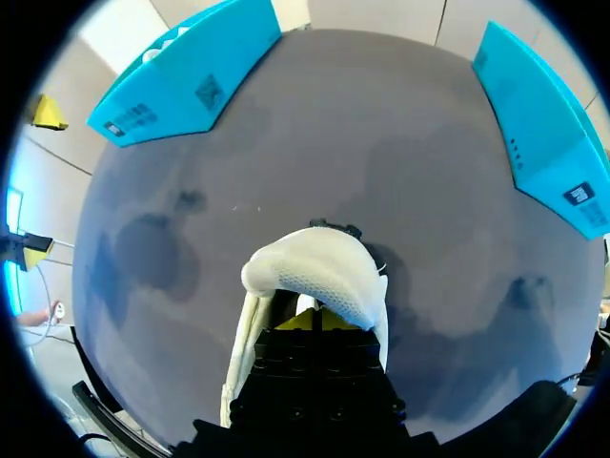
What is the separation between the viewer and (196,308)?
0.571ft

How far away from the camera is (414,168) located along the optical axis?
6.91 inches

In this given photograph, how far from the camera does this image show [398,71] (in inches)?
8.14

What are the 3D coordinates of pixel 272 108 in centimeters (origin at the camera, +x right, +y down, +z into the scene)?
(-5.8, -15.8, 21.1)

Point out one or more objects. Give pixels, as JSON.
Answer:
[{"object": "raised tongue", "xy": [319, 277]}]

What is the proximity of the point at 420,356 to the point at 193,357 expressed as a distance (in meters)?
0.238

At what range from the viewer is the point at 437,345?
142 millimetres

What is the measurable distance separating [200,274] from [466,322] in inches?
10.70

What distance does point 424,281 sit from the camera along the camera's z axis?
0.510ft

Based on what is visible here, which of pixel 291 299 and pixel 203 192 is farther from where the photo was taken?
pixel 203 192

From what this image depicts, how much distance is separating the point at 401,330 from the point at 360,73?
0.314 meters

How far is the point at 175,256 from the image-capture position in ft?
0.618

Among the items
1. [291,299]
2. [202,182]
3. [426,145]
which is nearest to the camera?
[291,299]

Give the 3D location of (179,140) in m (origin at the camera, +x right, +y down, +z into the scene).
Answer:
(-0.209, -0.142, 0.226)

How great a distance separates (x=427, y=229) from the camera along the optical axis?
16.3 centimetres

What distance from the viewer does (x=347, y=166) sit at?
0.183 metres

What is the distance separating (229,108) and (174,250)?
204mm

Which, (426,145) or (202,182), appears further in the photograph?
(202,182)
